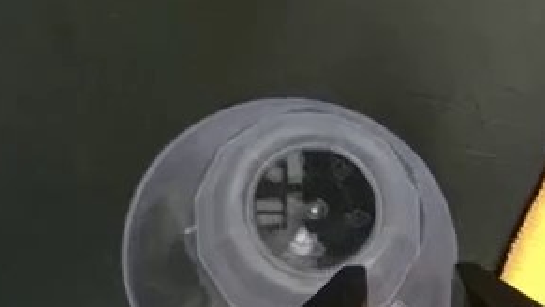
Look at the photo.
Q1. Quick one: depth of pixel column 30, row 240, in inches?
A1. approximately 9.1 in

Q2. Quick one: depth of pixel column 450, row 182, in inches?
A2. approximately 8.1 in

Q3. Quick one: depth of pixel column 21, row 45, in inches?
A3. approximately 8.9 in

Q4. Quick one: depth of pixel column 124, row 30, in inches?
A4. approximately 8.6 in

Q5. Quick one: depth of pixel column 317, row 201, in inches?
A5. approximately 8.3 in

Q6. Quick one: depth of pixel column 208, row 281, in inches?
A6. approximately 8.4 in

